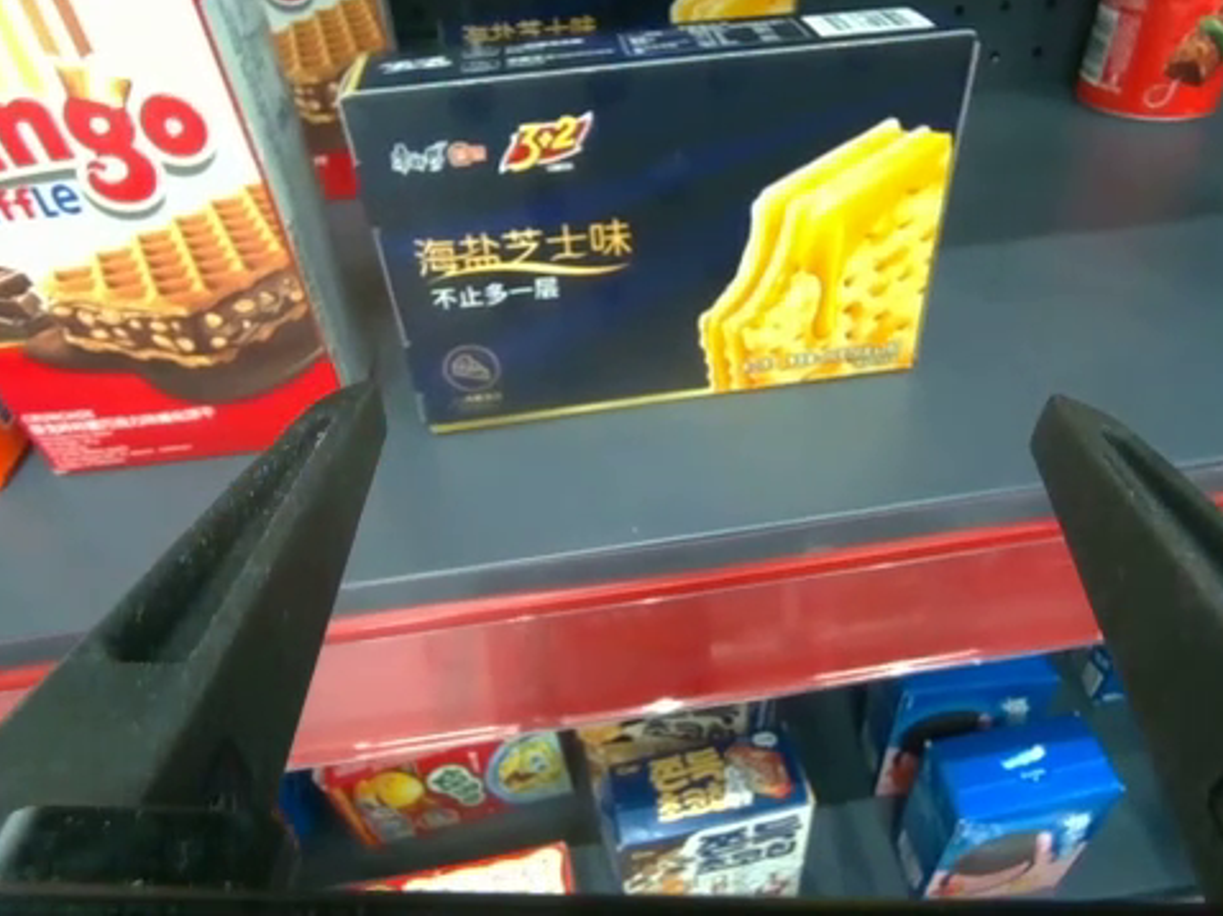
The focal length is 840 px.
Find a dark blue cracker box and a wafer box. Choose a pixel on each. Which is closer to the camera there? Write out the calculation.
Dark blue cracker box: at (656, 195), depth ≈ 21.1 cm
Wafer box: at (70, 165), depth ≈ 17.9 cm
Compare the depths: 17.9 < 21.1
Answer: wafer box
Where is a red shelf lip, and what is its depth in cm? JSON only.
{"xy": [497, 663], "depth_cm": 21.0}
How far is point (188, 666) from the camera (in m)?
0.077
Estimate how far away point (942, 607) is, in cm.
21.9
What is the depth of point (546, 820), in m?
0.554
